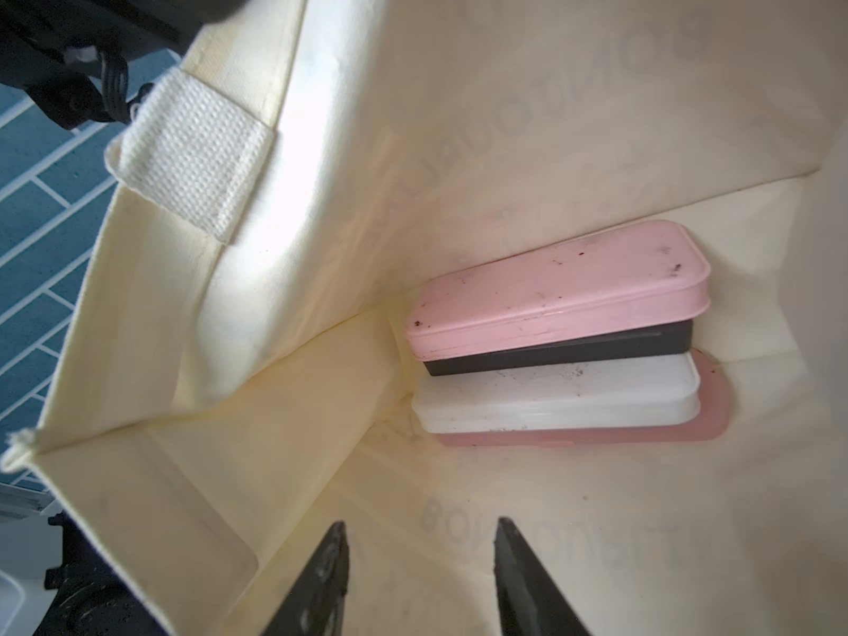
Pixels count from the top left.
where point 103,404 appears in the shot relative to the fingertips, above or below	above
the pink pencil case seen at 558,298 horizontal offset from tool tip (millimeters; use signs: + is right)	+83
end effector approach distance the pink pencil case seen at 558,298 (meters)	0.128
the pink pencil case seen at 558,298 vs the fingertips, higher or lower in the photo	higher
